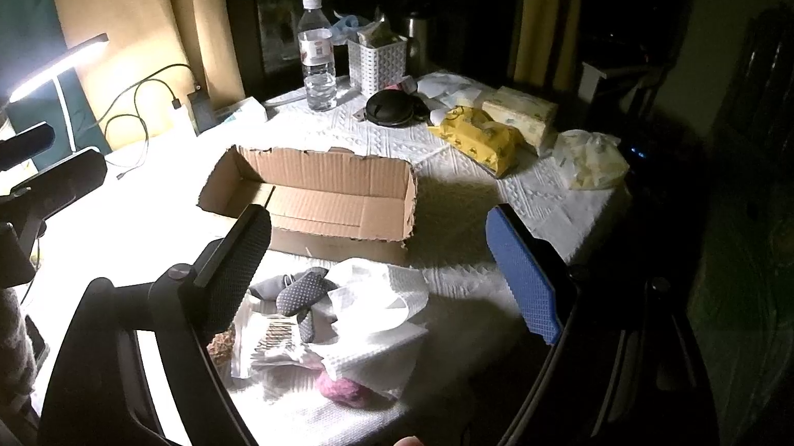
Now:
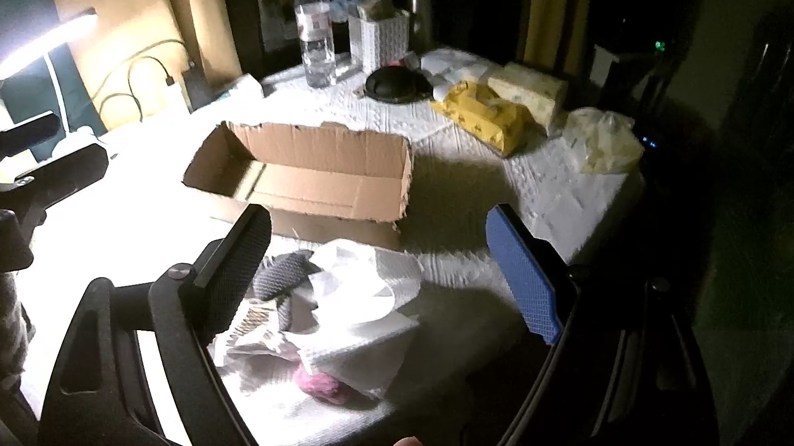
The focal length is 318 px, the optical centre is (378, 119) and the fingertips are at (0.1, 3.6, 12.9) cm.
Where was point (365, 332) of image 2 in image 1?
[382, 340]
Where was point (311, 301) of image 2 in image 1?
[329, 315]
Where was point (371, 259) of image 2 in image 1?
[384, 275]
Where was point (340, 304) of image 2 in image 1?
[357, 316]
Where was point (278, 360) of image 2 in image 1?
[300, 369]
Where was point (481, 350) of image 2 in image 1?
[482, 354]
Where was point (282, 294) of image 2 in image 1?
[303, 310]
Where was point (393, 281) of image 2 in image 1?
[405, 294]
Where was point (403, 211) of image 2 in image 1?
[410, 231]
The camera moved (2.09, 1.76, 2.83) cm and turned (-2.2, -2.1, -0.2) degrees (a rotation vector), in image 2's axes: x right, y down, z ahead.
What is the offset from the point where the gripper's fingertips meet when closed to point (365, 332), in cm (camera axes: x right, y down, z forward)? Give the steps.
Match in image 1: (382, 340)
Lens distortion: too large to triangulate
Depth by eye: about 20.9 cm
Right of the camera: about -1.0 cm
Down from the camera: about 16.7 cm
Offset = (right, down, depth) - fingertips = (-1.0, 16.7, 20.9) - (0.1, 3.6, 12.9) = (-1.1, 13.1, 8.0) cm
Between the fingers? no
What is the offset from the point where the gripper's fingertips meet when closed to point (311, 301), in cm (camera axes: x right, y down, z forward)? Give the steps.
Match in image 1: (329, 315)
Lens distortion: too large to triangulate
Depth by eye: about 23.7 cm
Right of the camera: about -5.8 cm
Down from the camera: about 15.7 cm
Offset = (right, down, depth) - fingertips = (-5.8, 15.7, 23.7) - (0.1, 3.6, 12.9) = (-5.9, 12.1, 10.8) cm
Between the fingers? no
